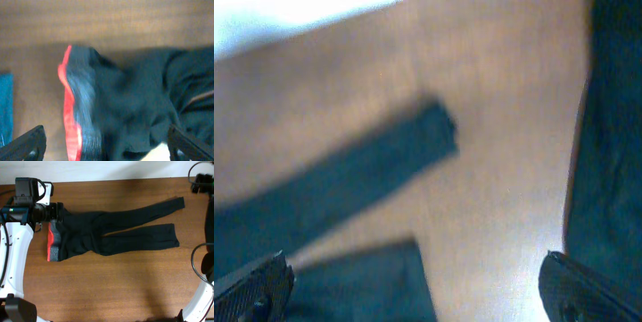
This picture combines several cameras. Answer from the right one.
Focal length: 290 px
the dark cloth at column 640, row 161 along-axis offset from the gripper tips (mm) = 187
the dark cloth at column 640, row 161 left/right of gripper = right
